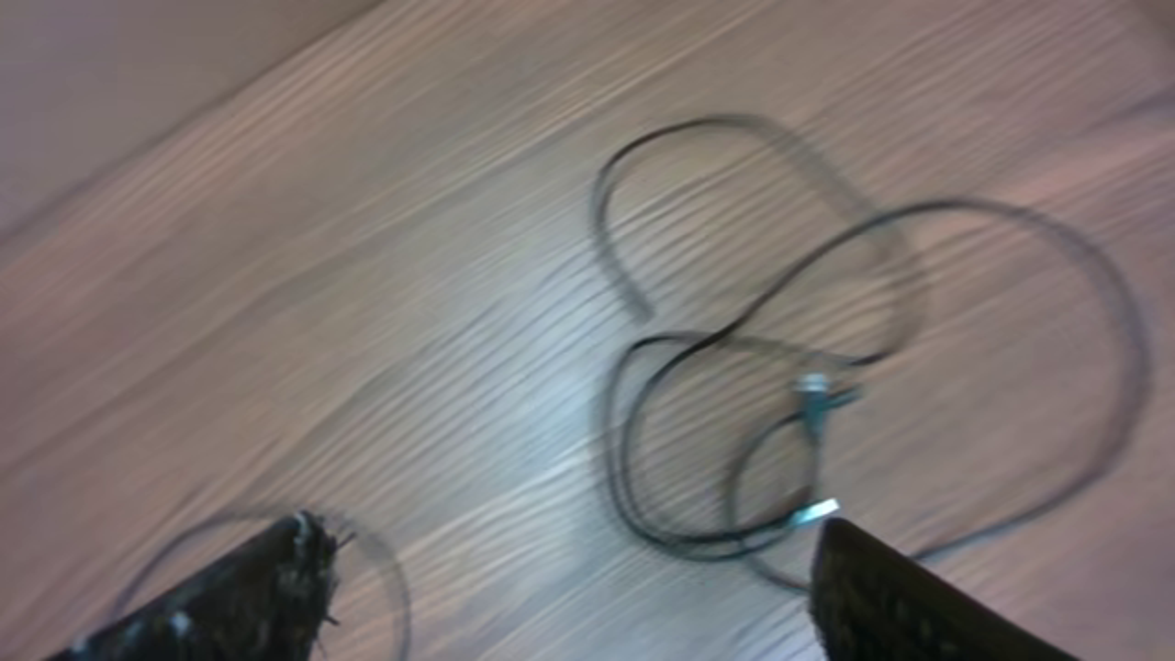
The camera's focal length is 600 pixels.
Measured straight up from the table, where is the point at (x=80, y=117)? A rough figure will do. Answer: Its height is 0.05 m.
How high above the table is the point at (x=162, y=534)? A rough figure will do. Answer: It's 0.00 m up.
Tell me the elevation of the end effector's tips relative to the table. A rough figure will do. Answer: I'd estimate 0.33 m.
